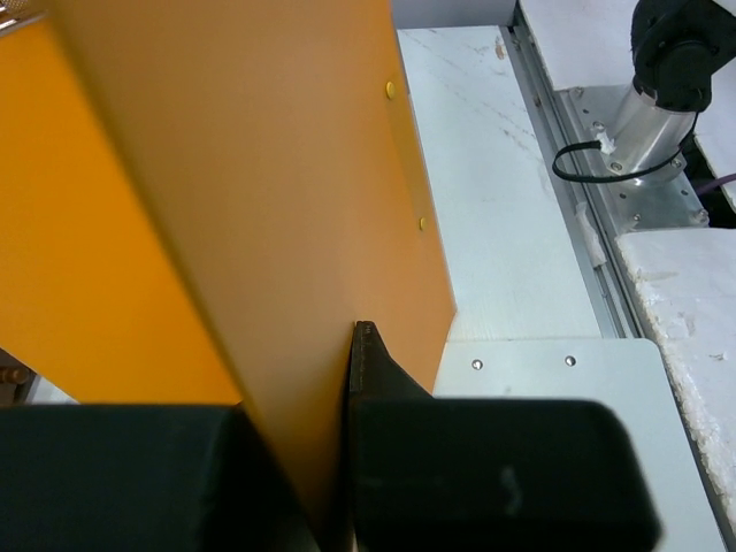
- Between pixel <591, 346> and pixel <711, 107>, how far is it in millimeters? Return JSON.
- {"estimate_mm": 343}
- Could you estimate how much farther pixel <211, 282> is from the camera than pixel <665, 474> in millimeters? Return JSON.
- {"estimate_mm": 36}
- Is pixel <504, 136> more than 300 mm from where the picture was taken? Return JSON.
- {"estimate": true}
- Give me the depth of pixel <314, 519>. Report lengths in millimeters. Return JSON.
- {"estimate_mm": 79}
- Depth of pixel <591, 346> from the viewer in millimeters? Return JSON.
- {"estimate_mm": 354}
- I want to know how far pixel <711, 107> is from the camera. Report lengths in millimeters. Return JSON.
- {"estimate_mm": 490}
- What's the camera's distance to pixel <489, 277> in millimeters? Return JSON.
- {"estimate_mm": 389}
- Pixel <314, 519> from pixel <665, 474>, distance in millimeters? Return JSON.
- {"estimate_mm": 64}
